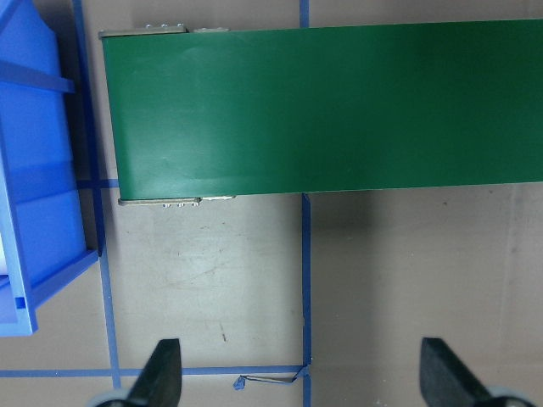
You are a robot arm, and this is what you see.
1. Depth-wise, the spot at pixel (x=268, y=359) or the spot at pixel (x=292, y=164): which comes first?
spot at pixel (x=292, y=164)
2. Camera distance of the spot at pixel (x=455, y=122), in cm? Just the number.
37.0
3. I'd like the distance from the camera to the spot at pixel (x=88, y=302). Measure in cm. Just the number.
47.4
